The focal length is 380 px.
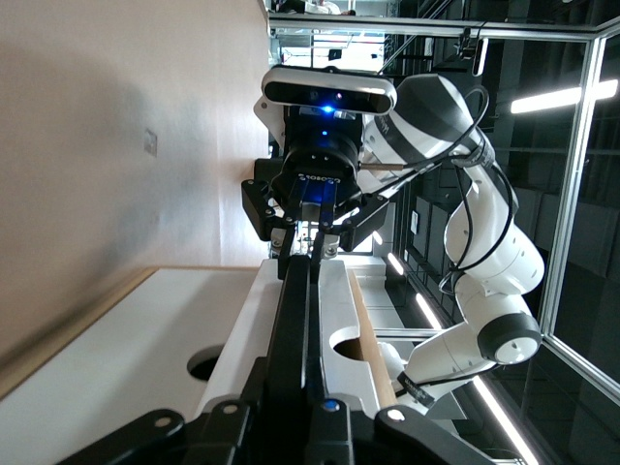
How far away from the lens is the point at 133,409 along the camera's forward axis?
0.617 ft

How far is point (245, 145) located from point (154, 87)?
0.57m

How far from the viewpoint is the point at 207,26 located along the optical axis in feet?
1.86

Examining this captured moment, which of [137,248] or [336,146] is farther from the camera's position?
[137,248]

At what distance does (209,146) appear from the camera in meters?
0.60

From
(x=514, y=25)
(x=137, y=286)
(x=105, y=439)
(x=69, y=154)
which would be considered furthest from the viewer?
(x=514, y=25)

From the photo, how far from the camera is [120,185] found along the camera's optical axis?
0.32m

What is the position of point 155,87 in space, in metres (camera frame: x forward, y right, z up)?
(0.385, -0.163, 0.154)

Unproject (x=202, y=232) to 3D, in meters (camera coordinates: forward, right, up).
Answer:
(0.574, -0.168, 0.007)

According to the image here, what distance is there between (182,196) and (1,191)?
28.1 centimetres

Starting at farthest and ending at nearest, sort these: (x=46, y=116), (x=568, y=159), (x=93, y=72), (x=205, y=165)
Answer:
(x=568, y=159) > (x=205, y=165) > (x=93, y=72) > (x=46, y=116)

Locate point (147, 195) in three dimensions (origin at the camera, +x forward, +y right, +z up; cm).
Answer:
(37.2, -16.4, 4.1)

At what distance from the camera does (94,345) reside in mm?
242

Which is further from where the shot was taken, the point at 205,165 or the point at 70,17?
the point at 205,165

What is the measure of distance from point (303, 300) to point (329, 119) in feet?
0.59

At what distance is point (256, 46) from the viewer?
1088 mm

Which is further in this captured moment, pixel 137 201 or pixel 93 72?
pixel 137 201

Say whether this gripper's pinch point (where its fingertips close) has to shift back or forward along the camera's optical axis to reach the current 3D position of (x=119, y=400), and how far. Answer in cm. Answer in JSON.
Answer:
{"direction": "forward", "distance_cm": 3.1}

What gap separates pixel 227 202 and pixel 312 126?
0.45 m

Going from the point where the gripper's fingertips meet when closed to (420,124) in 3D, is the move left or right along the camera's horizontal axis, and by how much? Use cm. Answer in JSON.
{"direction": "right", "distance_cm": 13.8}

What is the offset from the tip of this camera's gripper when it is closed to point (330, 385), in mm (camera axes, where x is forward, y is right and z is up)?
(3, 18, -4)

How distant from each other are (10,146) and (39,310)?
3.76 inches

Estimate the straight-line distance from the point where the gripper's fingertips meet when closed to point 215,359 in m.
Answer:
0.08

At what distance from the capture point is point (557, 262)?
57.37 inches

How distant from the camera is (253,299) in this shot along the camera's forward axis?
0.801ft

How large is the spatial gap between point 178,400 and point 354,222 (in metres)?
0.19

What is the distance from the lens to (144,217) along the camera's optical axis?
368 millimetres
